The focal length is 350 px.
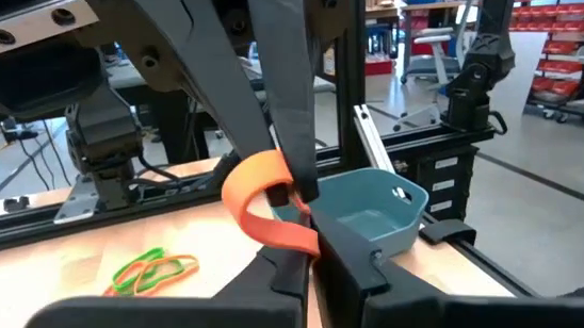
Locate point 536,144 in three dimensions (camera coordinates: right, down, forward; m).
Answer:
(1.795, -0.144, 2.596)

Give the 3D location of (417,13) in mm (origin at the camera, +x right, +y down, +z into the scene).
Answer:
(1328, -1605, 3749)

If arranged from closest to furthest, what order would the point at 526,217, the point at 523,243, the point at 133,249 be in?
1. the point at 133,249
2. the point at 523,243
3. the point at 526,217

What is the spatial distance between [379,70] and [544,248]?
10.292 feet

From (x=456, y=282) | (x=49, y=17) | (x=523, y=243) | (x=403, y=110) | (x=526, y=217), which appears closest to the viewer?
(x=49, y=17)

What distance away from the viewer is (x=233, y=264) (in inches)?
14.57

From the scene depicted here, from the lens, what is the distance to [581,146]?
2491mm

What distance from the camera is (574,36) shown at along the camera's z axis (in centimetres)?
284.3

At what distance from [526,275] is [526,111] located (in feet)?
7.743

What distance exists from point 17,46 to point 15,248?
451mm

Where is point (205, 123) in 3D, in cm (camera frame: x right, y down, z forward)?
(-20.6, -9.7, 81.2)

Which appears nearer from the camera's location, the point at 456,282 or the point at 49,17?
the point at 49,17

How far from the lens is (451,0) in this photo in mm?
3499

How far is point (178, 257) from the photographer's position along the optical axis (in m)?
0.382

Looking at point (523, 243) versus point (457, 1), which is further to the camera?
point (457, 1)

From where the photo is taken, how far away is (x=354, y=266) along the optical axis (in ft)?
0.225

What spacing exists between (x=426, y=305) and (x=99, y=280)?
0.408 meters

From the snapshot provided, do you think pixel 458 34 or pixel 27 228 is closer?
pixel 27 228

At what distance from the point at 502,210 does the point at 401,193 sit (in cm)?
175.6

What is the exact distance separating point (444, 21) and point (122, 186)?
13.060 feet

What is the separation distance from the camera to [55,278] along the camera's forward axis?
0.370 metres

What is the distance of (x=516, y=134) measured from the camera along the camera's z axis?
2806mm

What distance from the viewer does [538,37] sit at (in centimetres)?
295.0
